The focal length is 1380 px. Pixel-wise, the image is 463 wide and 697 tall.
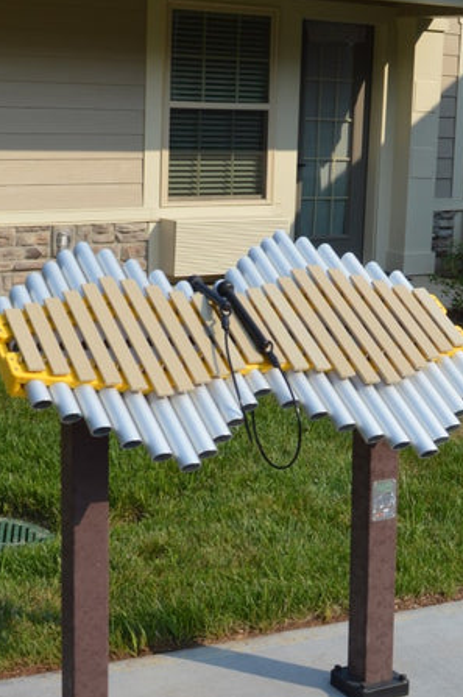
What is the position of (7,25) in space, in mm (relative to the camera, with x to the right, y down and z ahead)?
(-1654, -2376, 10133)

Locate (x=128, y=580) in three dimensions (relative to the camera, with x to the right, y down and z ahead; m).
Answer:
(-0.36, 0.81, 4.82)

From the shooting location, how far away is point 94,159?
10.8m

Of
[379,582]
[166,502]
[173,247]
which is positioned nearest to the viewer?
[379,582]

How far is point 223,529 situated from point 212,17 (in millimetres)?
6748

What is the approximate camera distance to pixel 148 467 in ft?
20.2

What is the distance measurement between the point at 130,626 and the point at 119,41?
7147 millimetres

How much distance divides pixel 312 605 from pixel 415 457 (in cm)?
204

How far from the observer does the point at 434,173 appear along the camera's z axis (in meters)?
12.4

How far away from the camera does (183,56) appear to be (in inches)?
437

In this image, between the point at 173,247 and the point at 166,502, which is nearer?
the point at 166,502

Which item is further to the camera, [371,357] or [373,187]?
[373,187]

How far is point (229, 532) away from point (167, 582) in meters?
0.58

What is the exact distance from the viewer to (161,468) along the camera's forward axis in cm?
609

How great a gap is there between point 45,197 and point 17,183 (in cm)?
26

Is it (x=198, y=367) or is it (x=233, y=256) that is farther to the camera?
(x=233, y=256)

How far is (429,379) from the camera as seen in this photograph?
3.80 metres

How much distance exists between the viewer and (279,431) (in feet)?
22.6

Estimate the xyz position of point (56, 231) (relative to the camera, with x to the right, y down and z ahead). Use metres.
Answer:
(-1.35, -0.90, 10.66)

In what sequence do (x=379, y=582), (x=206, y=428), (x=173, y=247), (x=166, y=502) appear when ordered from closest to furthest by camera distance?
1. (x=206, y=428)
2. (x=379, y=582)
3. (x=166, y=502)
4. (x=173, y=247)

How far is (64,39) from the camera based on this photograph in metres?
10.4

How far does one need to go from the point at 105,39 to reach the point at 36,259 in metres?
1.79

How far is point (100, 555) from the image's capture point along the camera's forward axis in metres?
3.49
